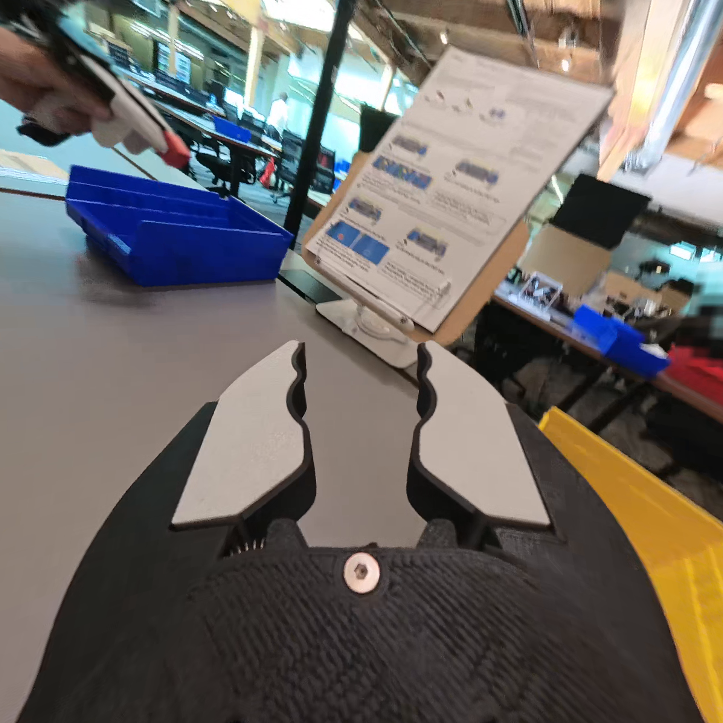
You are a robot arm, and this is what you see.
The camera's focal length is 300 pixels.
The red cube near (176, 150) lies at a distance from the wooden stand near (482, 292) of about 430 mm.
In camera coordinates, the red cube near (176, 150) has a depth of 353 mm.
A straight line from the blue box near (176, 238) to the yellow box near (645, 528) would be 724 mm long.
